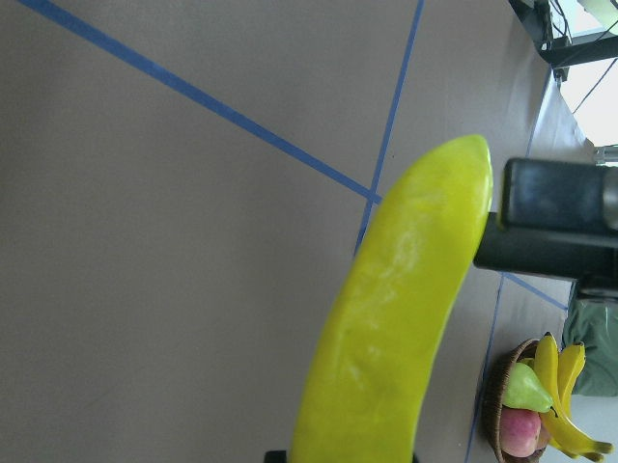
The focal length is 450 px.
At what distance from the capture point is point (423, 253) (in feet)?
0.467

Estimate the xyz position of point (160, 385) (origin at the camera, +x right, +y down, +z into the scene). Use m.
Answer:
(-0.113, 0.116, 0.343)

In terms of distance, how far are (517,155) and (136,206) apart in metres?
0.669

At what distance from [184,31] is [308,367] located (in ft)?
1.065

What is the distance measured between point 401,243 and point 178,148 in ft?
0.785

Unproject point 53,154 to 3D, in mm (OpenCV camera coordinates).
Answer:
(-159, -49, 278)

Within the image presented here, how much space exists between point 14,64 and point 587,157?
1148mm

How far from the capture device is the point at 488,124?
68.2 cm

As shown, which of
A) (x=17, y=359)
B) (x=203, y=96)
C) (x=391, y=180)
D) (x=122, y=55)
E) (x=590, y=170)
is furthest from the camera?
(x=391, y=180)

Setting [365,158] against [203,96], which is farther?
[365,158]

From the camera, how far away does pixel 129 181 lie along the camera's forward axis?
313mm

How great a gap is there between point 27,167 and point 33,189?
0.045 ft

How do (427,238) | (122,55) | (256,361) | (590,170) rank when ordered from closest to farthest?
(590,170) → (427,238) → (122,55) → (256,361)

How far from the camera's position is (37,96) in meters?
0.269

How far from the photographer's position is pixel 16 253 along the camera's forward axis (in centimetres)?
26.9

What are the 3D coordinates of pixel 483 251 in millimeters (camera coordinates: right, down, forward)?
(69, 7, 177)

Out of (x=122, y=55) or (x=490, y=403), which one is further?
(x=490, y=403)

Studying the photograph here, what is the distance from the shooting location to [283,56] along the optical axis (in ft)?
1.304

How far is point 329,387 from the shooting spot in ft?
0.453

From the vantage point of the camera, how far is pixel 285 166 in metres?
0.410

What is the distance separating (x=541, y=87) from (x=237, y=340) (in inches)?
29.21

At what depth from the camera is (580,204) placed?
11.3cm

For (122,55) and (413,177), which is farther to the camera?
(122,55)
